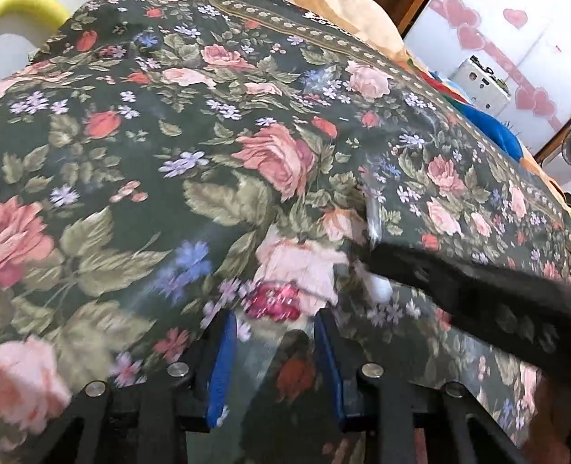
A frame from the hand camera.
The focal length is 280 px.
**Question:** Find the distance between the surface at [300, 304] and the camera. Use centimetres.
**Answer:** I'd estimate 13.9 centimetres.

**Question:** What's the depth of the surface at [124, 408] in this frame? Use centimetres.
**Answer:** Somewhere near 5.6 centimetres.

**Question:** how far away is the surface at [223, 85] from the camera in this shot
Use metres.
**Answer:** Maybe 0.218 metres.

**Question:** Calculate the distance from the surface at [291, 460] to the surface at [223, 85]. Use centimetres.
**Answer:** Somewhere around 26.6 centimetres.

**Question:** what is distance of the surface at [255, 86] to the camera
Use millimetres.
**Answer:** Roughly 233 millimetres from the viewpoint.

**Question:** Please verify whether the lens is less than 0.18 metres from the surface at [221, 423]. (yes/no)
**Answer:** Yes.

